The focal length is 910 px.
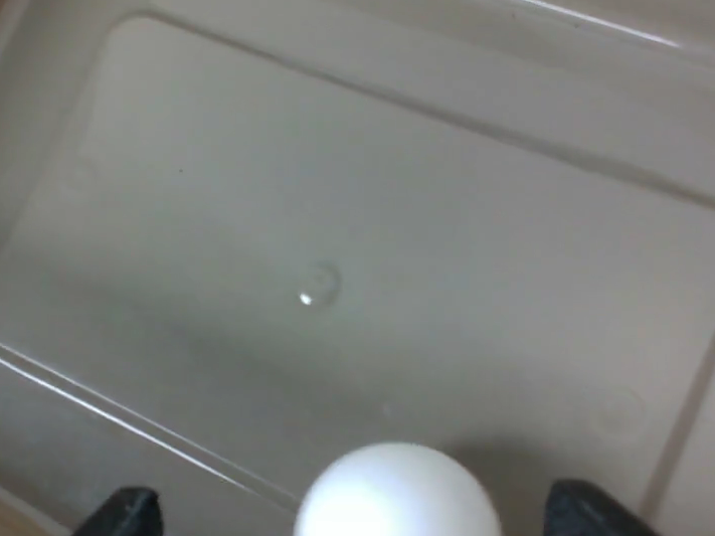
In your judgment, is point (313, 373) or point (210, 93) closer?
point (313, 373)

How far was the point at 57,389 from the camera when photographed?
0.224 metres

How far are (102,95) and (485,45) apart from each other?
10.1cm

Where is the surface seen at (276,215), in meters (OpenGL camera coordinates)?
(-0.020, 0.013, -0.223)

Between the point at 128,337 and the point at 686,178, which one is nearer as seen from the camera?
the point at 686,178

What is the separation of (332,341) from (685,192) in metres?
0.084

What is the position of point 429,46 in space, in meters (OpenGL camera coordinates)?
(0.017, 0.053, -0.225)

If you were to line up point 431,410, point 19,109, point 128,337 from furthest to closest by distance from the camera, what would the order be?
point 19,109
point 128,337
point 431,410

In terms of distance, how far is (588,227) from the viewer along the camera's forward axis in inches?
8.04

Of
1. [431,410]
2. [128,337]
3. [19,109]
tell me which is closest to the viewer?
[431,410]

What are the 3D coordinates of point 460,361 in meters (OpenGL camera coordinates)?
(0.023, -0.021, -0.203)

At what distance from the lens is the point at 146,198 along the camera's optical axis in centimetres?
23.3

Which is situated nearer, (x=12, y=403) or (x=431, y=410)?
(x=431, y=410)

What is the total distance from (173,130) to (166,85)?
0.043 feet

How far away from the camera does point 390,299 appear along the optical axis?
8.28 inches

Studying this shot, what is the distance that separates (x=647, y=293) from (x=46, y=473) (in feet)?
0.481

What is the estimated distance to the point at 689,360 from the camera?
192mm

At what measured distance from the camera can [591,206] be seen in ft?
0.673

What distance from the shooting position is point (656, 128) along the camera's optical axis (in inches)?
8.14

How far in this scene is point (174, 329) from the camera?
0.726 feet

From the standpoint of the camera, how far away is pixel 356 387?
0.207 metres

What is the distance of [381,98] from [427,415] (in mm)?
78
